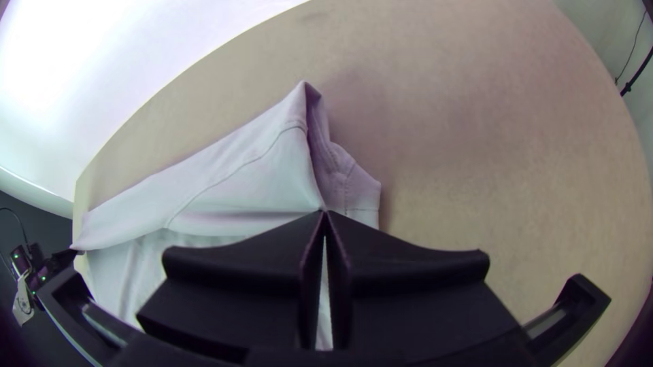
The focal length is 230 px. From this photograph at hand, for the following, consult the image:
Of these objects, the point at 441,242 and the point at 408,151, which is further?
the point at 408,151

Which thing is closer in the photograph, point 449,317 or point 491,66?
point 449,317

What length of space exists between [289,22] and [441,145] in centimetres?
20.8

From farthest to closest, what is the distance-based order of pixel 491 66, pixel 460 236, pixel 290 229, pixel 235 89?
pixel 235 89 → pixel 491 66 → pixel 460 236 → pixel 290 229

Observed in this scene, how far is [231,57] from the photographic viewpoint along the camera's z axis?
24.6cm

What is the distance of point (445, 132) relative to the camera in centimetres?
14.1

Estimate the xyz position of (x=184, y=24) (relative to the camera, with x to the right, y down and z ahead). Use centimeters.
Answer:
(-19.4, -18.1, 24.2)

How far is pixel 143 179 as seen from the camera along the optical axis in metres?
0.237

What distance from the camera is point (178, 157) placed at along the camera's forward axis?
0.220 m

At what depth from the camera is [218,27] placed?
26.5cm

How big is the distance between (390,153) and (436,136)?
3.3 centimetres

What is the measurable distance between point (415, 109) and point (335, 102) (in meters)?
0.060

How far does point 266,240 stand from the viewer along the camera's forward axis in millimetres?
62

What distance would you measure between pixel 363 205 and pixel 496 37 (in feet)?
0.621

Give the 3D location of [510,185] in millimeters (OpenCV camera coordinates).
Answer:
(119, 19, 115)

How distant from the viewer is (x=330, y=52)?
19.5 centimetres

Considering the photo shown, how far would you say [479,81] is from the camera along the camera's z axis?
0.468 feet

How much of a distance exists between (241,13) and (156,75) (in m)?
0.177

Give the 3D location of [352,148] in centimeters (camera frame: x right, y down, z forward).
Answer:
(1.9, -0.5, 15.9)

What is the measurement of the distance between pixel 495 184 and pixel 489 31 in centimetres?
14.2

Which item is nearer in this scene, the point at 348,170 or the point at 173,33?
the point at 348,170

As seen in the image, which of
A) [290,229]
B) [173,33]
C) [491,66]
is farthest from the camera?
[173,33]

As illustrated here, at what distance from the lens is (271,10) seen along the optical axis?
0.257 meters
